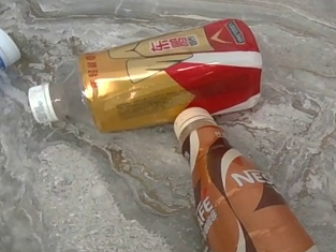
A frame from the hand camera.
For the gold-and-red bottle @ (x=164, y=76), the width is 6.7 centimeters.
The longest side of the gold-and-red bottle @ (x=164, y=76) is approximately 18.1 centimeters.
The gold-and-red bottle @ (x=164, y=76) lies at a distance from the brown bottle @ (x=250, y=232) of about 14.0 centimeters.
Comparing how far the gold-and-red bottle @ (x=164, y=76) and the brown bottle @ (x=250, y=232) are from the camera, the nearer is the brown bottle.
